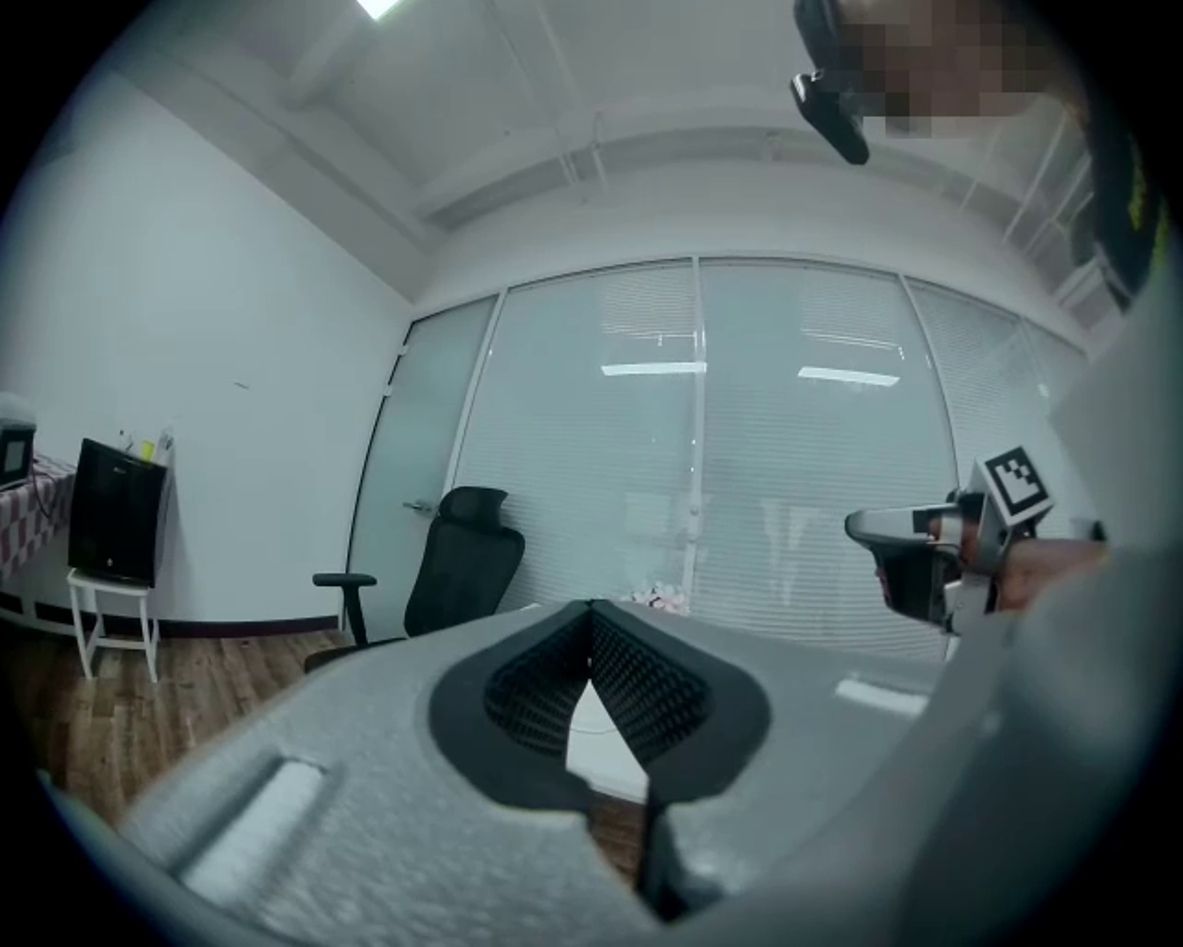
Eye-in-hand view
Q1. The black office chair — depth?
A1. approximately 987 mm

